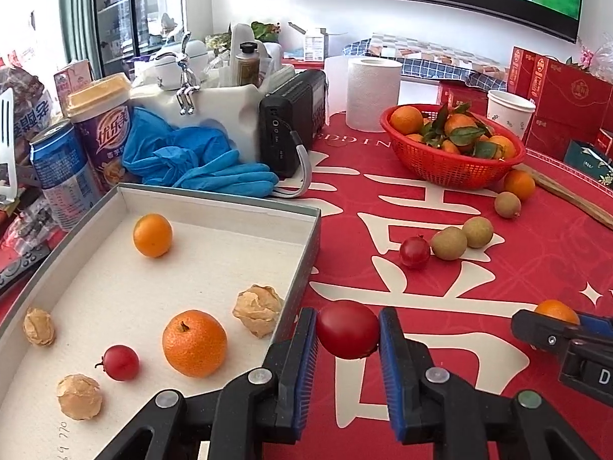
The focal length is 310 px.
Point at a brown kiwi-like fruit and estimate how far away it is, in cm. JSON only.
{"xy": [448, 244], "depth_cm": 22.2}
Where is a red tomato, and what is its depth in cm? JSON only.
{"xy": [347, 328], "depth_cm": 10.8}
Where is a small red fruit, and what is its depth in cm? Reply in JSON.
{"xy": [120, 362], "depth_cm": 13.2}
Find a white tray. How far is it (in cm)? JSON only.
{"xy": [106, 294], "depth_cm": 18.5}
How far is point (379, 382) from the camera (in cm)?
16.1
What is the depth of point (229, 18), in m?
1.542
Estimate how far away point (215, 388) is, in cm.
14.8
